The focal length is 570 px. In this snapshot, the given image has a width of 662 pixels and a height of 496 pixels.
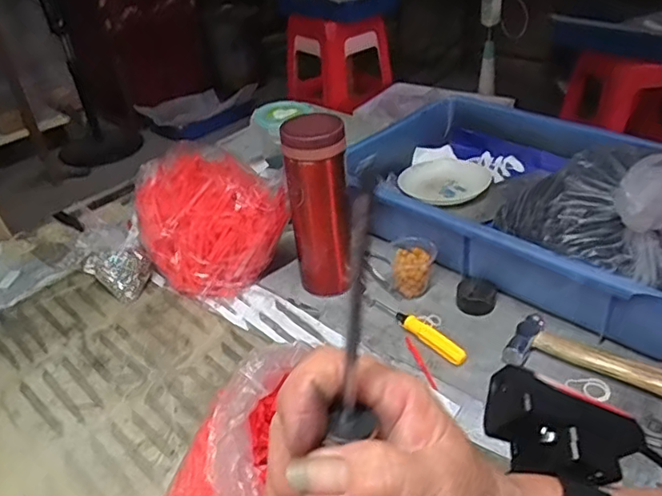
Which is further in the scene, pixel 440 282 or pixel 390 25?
pixel 390 25

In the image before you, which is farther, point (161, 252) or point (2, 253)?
point (2, 253)

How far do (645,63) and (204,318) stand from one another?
1.600 m

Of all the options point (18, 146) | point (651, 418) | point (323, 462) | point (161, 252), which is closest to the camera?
point (323, 462)

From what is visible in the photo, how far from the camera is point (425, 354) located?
53.1 cm

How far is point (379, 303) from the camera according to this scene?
59.2 cm

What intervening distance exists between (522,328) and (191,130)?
2.421 meters

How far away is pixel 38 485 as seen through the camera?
17.52 inches

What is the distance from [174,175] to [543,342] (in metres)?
0.432

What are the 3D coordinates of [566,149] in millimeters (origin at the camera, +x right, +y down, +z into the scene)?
(314, -132, 753)

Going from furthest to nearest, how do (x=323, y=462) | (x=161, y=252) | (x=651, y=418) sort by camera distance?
1. (x=161, y=252)
2. (x=651, y=418)
3. (x=323, y=462)

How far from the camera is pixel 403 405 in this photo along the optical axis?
212 mm

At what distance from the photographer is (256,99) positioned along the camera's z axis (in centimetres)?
262.2

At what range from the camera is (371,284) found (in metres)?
0.619

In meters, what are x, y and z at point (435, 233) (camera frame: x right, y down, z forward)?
(0.112, -0.016, 0.610)

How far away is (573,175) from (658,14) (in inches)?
62.25

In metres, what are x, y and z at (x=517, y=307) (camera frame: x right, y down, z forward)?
(0.186, 0.059, 0.564)

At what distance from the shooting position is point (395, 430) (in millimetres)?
210

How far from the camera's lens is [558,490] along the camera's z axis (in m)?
0.235

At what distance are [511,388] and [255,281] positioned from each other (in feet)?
1.343

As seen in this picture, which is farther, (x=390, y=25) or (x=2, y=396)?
(x=390, y=25)

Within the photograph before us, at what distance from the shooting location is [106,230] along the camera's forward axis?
637 mm

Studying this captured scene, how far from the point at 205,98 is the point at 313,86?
2.120 ft
